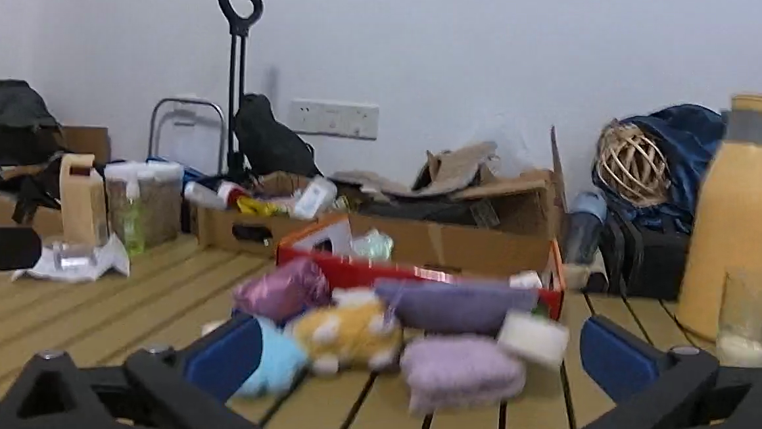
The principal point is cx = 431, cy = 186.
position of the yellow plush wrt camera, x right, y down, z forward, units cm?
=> -7.1, 11.5, 41.4
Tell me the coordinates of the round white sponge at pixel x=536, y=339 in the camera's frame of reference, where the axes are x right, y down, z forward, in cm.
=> 9.2, 10.9, 38.0
